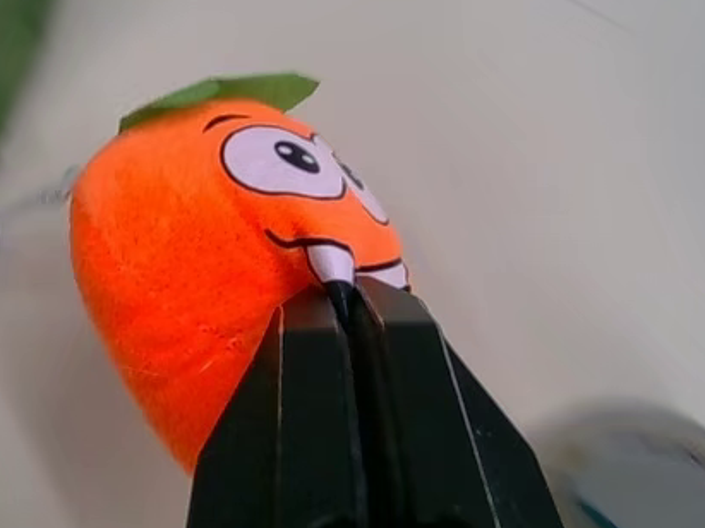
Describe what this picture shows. A black gripper is positioned at an orange plush toy with a cartoon face and green leaves on top, against a pale surface.
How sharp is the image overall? Somewhat soft and blurry
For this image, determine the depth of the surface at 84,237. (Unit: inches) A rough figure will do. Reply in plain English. It's 4 in away.
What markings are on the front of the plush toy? It has a cartoon face with big white eyes, an eyebrow and a smiling mouth with white teeth.
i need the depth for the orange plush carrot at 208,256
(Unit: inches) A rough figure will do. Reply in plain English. It's about 4 in away.
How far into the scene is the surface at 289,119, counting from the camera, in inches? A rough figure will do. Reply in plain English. The surface at 289,119 sits about 5 in away.
